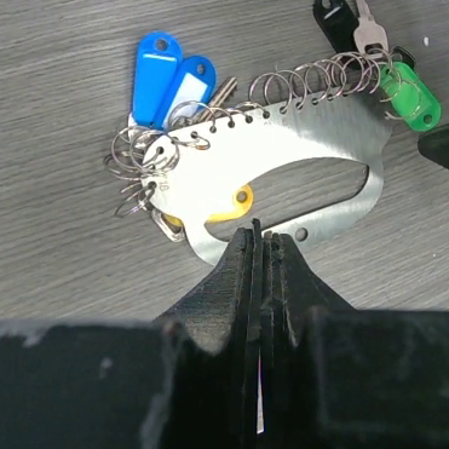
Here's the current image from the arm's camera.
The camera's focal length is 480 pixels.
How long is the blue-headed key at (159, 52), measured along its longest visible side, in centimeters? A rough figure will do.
Approximately 5 centimeters.
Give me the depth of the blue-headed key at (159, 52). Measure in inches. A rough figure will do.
The camera is 9 inches from the blue-headed key at (159, 52).
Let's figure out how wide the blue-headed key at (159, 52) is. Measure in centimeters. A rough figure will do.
Maybe 2 centimeters.
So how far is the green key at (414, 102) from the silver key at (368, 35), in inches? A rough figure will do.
I'd say 2 inches.
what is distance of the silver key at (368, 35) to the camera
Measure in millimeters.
I'd say 277 millimeters.
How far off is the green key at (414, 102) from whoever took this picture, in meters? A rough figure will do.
It's roughly 0.28 meters from the lens.
